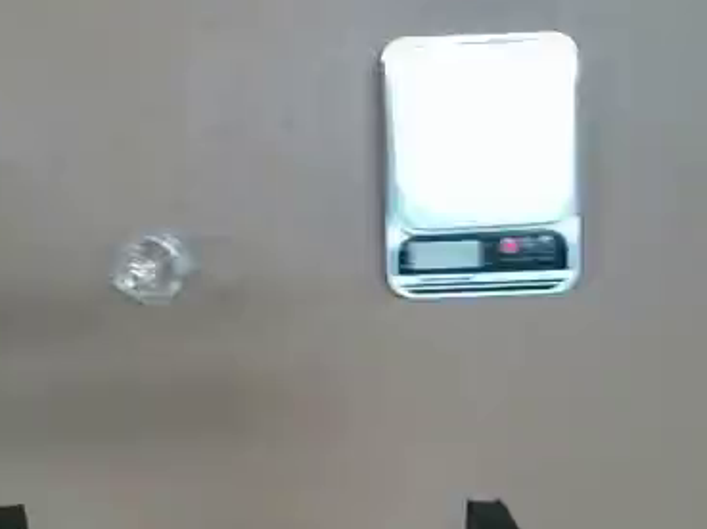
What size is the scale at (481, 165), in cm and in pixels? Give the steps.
Real size ~ 20.3 cm
Edge pixels: (479, 36), (484, 296)
Size in pixels = sqrt((484 - 479)**2 + (296 - 36)**2) = 260 px
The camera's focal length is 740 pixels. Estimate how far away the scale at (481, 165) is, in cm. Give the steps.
Distance = focal length * real size / size in pixels = 740 * 20.3 / 260 = 57.8 cm
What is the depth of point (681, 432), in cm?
62.0
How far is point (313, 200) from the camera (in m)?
0.605
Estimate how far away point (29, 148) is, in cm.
60.4
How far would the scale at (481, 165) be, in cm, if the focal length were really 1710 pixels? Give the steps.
Distance = focal length * real size / size in pixels = 1710 * 20.3 / 260 = 133.5 cm
